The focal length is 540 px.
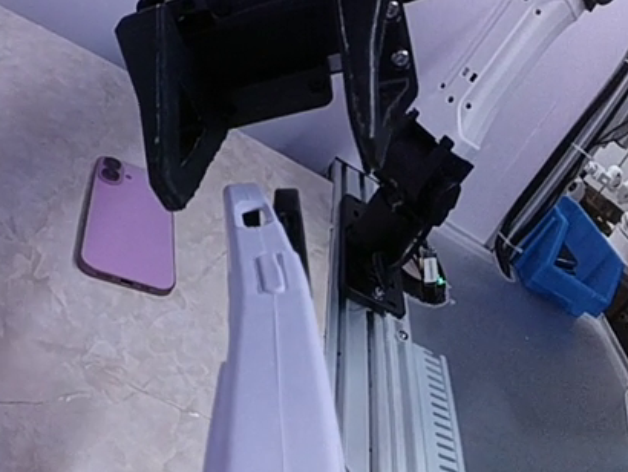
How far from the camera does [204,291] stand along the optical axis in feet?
1.28

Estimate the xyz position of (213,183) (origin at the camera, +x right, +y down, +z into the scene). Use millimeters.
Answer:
(-98, -52, 523)

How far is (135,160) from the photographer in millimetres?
478

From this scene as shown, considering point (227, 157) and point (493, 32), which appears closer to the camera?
point (493, 32)

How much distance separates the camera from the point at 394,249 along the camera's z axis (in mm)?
545

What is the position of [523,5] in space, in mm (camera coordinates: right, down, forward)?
(209, -222, 473)

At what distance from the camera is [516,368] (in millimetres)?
556

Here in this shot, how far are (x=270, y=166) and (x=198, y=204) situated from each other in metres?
0.17

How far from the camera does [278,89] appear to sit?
0.21 m

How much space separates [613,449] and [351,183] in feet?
1.56

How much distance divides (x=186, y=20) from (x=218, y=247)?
0.27 meters

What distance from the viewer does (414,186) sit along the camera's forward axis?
51.3 cm

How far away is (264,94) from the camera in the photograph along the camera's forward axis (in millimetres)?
211

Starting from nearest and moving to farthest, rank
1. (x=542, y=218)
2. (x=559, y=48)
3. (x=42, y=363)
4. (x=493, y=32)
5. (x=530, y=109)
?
1. (x=42, y=363)
2. (x=493, y=32)
3. (x=559, y=48)
4. (x=530, y=109)
5. (x=542, y=218)

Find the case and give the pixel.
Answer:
(271, 423)

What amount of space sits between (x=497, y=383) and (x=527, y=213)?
34.4 cm

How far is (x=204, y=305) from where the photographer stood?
37.9 cm

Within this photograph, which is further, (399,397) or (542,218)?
(542,218)
